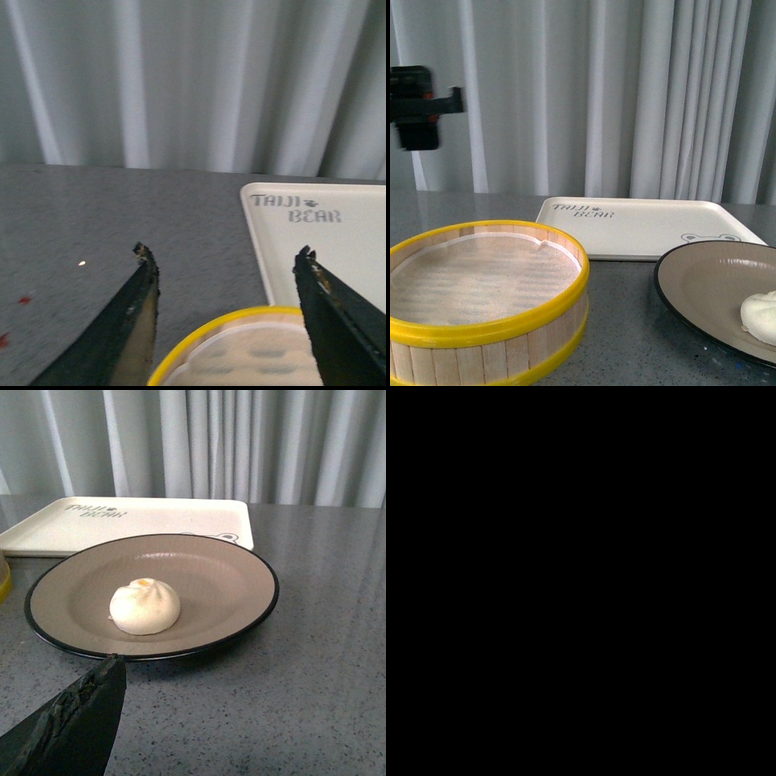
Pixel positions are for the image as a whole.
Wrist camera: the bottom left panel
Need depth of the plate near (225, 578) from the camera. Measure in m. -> Its depth is about 0.345 metres.
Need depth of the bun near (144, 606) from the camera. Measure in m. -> Its depth is about 0.260 metres.
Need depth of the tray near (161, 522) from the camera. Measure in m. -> Its depth is about 0.585 metres.
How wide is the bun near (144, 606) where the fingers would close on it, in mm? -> Close to 59 millimetres.
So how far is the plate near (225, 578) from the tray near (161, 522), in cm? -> Roughly 28.8 centimetres.
